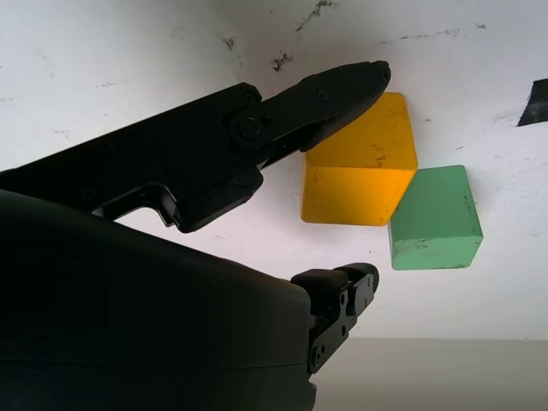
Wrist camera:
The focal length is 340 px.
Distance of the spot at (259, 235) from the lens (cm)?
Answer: 31.3 centimetres
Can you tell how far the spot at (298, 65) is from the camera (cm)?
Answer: 15.6 centimetres
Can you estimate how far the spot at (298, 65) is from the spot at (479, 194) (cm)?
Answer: 15.9 centimetres
